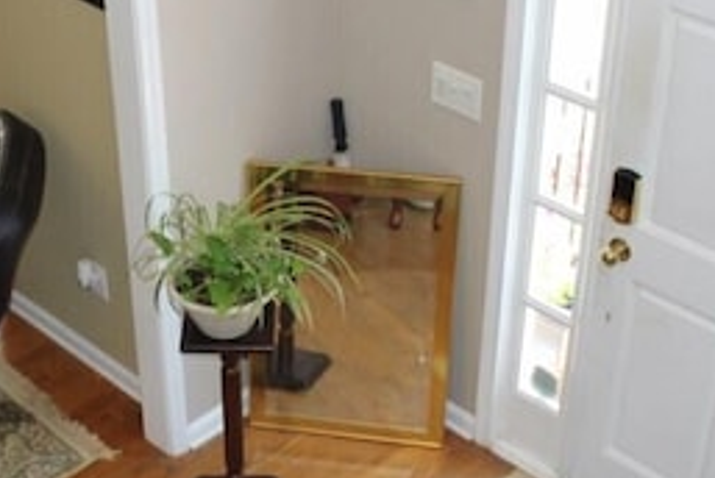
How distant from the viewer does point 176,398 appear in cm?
483

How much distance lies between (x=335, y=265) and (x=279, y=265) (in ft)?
1.88

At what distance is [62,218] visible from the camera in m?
5.02

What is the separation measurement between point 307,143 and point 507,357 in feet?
2.95

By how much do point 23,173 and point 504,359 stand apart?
1554 mm

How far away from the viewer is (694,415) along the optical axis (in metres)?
4.32

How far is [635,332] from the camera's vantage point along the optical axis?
435cm

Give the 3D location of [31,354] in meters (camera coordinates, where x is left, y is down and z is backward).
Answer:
(1.13, 0.40, -5.33)

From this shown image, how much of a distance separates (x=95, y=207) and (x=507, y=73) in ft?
4.52

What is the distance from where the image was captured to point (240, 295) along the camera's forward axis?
14.0ft

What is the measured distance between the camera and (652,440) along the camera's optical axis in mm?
4471

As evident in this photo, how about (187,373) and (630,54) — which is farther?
(187,373)

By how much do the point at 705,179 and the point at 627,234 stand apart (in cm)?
32

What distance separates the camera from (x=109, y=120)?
456 centimetres

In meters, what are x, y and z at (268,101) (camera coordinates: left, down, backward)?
(0.27, -0.41, -4.67)

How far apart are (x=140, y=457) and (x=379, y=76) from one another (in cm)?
141

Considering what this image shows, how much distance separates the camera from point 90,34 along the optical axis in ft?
14.6

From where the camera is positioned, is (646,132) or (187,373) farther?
(187,373)

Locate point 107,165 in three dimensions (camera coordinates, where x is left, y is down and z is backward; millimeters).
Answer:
(755, -223, -4675)

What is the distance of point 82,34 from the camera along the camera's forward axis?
4488 millimetres

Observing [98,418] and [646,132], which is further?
[98,418]
